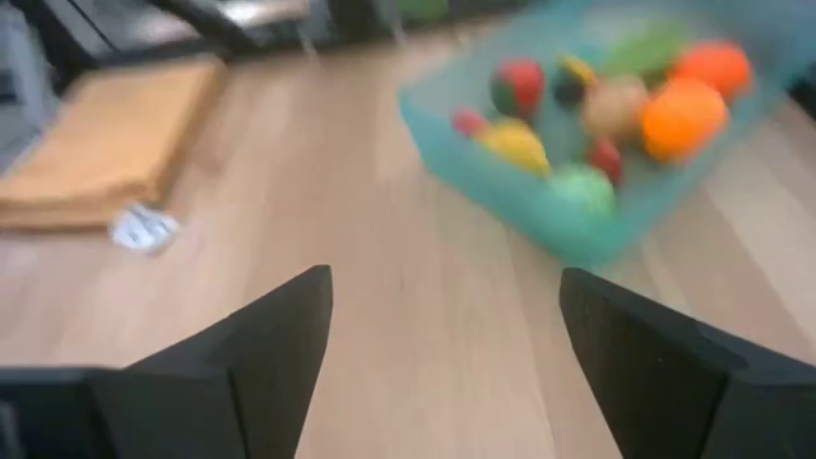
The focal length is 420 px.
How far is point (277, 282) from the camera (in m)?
0.298
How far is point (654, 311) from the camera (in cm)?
7.8
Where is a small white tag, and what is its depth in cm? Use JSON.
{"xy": [143, 230], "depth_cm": 34.8}
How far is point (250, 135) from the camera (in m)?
0.418
